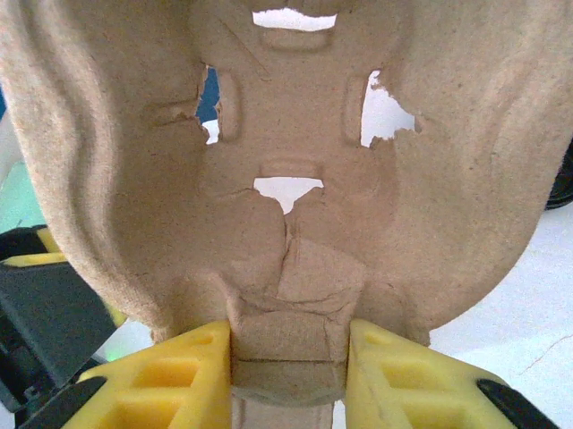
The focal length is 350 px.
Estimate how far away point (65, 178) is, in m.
0.067
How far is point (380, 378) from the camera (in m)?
0.064
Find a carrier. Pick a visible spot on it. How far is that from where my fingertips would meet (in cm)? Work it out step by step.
Where the fingertips would meet: at (289, 340), depth: about 9.4 cm
Carrier: at (286, 125), depth: about 10.4 cm
Ahead = object depth - fingertip depth = 10.4 - 9.4 = 1.0 cm
Right of the fingertips: about -0.1 cm
Down from the fingertips: about -6.0 cm
Distance = sqrt(ahead^2 + right^2 + down^2) = sqrt(1.0^2 + (-0.1)^2 + (-6.0)^2) = 6.1 cm
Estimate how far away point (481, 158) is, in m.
0.070
